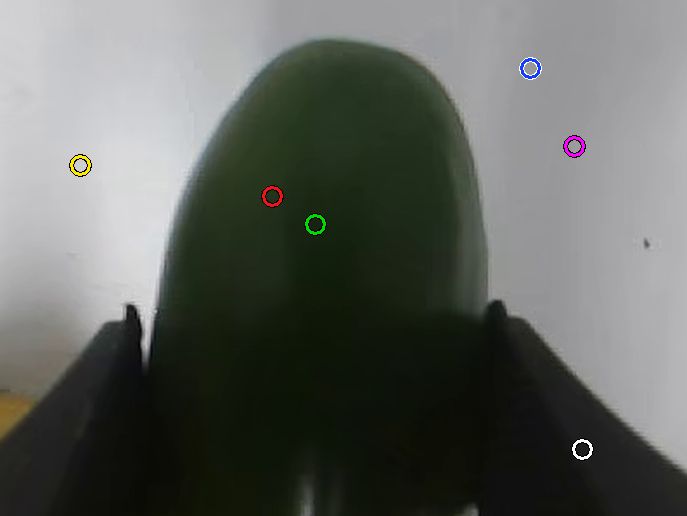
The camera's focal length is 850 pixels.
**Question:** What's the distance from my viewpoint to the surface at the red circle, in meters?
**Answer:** 0.097 meters

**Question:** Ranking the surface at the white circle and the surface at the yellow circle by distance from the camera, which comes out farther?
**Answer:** The surface at the yellow circle

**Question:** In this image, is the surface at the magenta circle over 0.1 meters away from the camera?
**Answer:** Yes

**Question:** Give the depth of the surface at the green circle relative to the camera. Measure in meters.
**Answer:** 0.096 meters

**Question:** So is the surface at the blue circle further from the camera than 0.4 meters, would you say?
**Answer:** No

